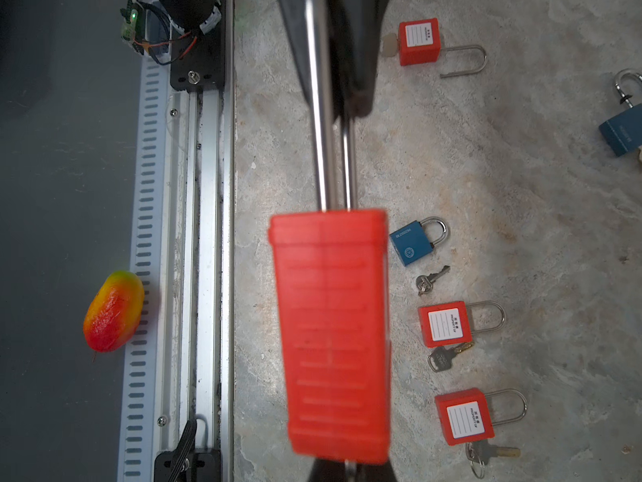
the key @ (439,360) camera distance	29 cm
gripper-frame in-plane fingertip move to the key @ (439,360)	right 11 cm, down 13 cm
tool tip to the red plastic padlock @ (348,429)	5 cm
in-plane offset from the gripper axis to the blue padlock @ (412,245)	right 8 cm, down 3 cm
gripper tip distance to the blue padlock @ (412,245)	23 cm
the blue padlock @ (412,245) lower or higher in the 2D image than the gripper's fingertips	higher
